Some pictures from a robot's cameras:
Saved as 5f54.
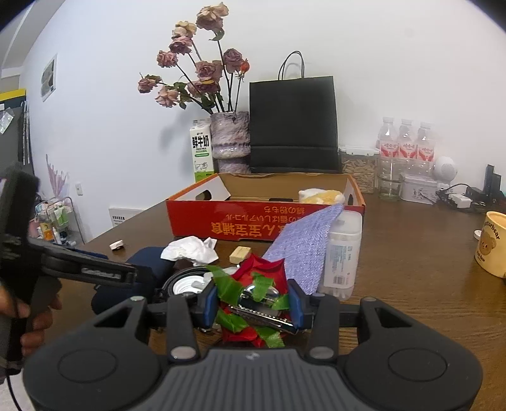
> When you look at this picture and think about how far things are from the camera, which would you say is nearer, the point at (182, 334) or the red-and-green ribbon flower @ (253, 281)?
The point at (182, 334)
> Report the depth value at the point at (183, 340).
6.2 centimeters
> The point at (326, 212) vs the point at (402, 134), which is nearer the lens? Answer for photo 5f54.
The point at (326, 212)
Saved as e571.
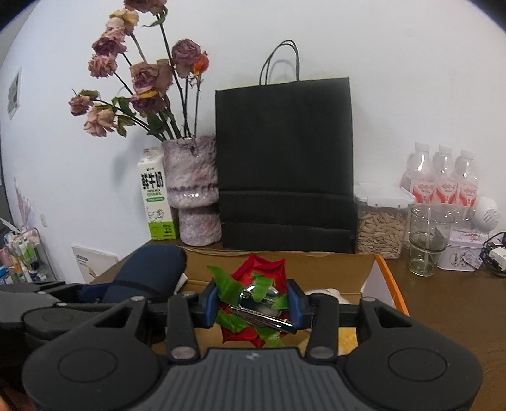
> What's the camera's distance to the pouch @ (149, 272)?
19.9 centimeters
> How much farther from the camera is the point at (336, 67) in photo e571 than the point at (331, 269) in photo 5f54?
15.4 centimeters
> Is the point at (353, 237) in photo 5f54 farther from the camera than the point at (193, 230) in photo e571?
Nope
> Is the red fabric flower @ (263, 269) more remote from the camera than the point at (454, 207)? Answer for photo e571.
Nope
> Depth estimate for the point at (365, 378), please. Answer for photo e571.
4.3 centimeters
